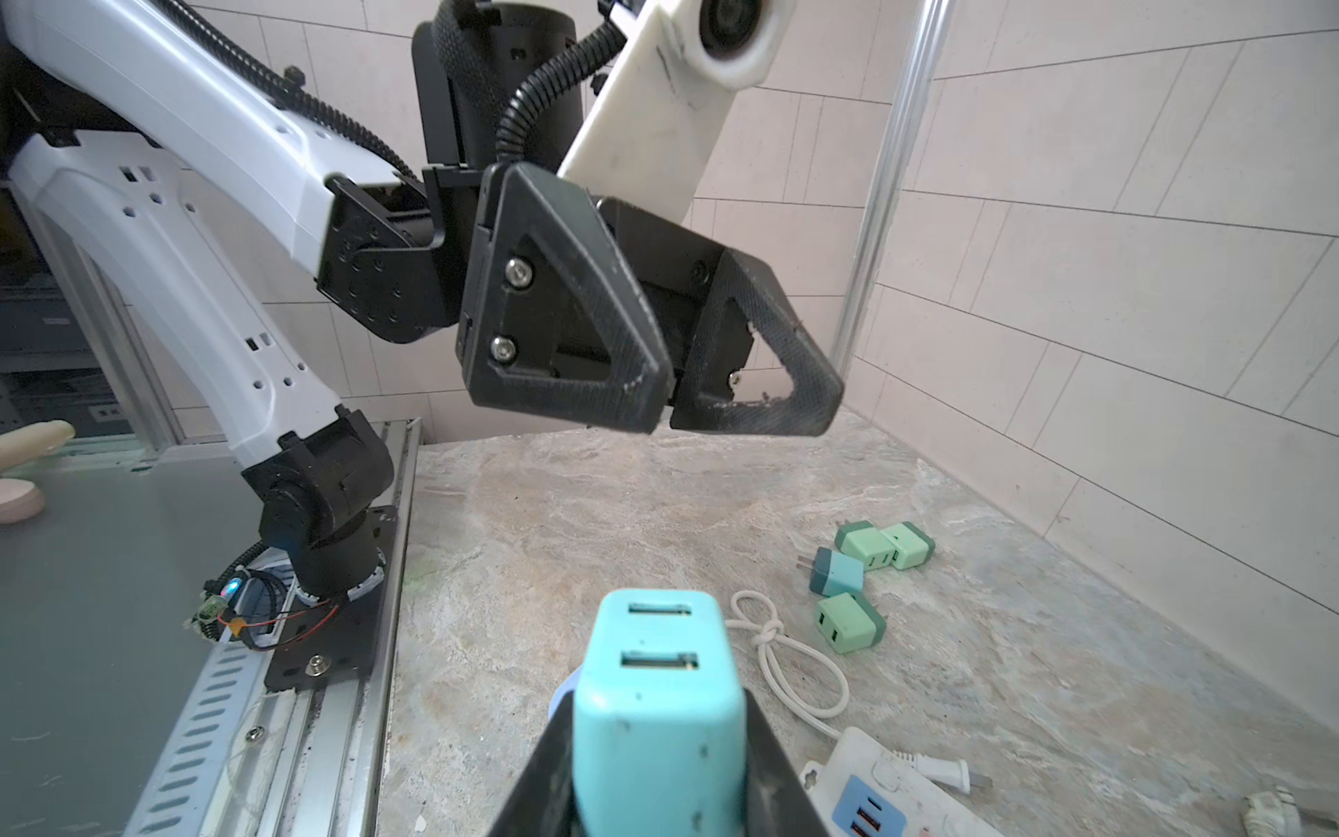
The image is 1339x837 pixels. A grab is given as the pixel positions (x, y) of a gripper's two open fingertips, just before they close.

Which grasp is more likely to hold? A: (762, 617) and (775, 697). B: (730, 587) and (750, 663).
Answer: A

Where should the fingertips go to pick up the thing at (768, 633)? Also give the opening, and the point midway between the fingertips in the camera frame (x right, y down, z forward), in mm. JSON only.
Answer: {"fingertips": [[755, 615], [777, 702]], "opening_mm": 81, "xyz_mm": [99, 168, 402]}

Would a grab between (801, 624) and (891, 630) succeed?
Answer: Yes

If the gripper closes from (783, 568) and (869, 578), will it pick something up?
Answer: Yes

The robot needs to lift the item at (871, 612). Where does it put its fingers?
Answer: [[802, 616], [889, 631]]

